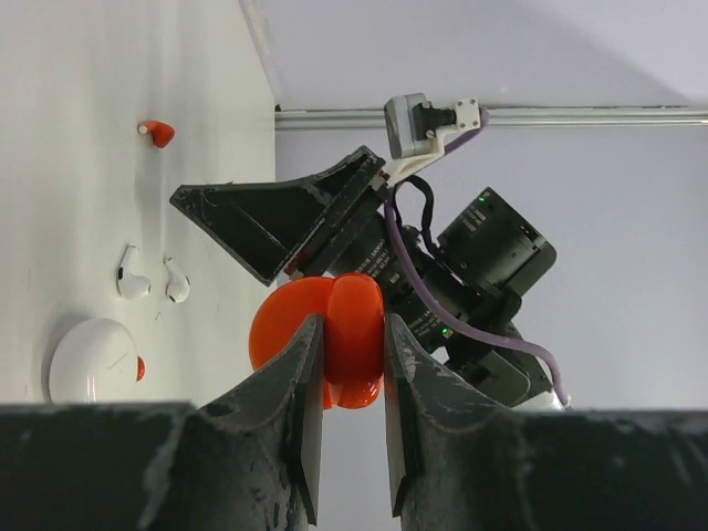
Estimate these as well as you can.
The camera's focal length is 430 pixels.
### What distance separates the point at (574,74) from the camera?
761mm.

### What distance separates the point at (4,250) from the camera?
160mm.

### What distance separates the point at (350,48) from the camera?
668mm.

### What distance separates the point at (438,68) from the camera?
734mm.

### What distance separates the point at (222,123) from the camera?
464mm.

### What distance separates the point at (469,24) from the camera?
619mm.

